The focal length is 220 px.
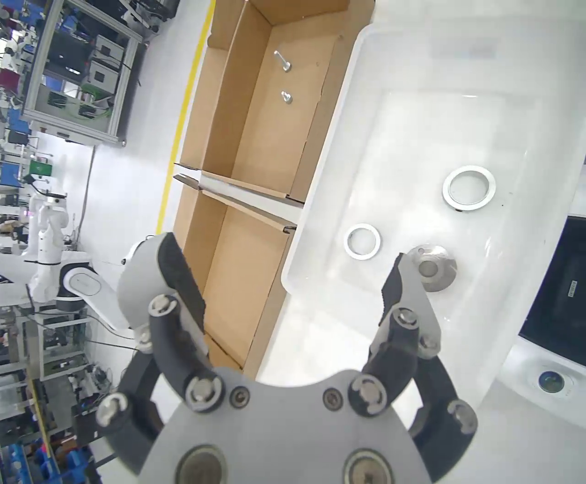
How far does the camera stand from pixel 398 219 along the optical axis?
277mm

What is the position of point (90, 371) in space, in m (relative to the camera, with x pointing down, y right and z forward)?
(1.887, -2.909, 3.041)

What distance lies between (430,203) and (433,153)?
62mm

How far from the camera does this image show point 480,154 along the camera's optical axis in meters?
0.230

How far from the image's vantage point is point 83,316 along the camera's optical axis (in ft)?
9.761

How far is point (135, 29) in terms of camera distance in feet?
7.501

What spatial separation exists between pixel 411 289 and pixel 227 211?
41.1 cm

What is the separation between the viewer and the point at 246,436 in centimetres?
5.1

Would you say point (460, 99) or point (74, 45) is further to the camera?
point (74, 45)

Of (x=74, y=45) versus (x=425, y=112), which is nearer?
(x=425, y=112)

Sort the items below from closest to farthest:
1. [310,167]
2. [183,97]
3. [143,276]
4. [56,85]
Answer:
1. [143,276]
2. [310,167]
3. [183,97]
4. [56,85]

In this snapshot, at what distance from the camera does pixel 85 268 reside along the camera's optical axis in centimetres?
111.9

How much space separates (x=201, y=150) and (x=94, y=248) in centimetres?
333.8

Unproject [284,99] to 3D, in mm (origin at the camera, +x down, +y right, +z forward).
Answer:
(-251, -1, 371)

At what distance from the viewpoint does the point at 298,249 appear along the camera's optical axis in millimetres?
258

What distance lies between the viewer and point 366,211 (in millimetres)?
300

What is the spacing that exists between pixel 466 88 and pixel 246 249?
0.392m

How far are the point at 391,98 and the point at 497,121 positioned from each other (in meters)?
0.127

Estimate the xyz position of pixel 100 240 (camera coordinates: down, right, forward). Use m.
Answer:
(-0.055, -2.446, 2.776)

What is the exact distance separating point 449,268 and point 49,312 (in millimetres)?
4196

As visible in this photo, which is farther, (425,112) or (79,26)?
(79,26)

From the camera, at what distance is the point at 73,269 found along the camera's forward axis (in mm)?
1072

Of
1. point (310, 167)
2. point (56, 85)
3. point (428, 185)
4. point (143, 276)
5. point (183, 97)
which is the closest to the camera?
point (143, 276)
